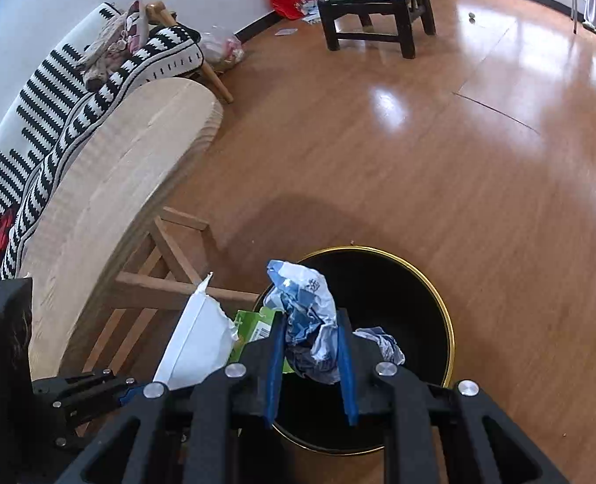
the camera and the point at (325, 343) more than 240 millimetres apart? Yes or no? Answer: No.
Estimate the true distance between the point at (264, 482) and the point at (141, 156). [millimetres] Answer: I'd say 587 millimetres.
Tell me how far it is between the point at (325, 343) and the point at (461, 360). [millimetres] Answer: Roughly 483 millimetres in a straight line.
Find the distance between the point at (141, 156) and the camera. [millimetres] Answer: It's 247 millimetres away.
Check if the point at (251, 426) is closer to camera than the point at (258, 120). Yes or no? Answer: Yes.
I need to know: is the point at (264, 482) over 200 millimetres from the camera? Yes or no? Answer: Yes.
